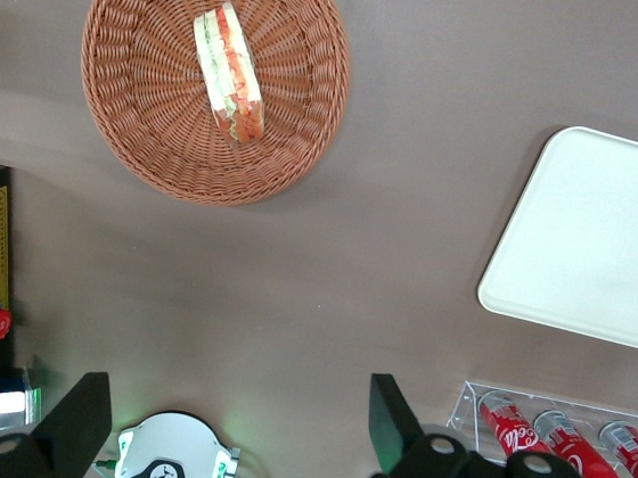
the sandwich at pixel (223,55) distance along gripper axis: 32.1 cm.
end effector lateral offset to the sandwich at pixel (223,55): 4.0 cm to the left.
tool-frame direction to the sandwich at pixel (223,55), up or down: Up.
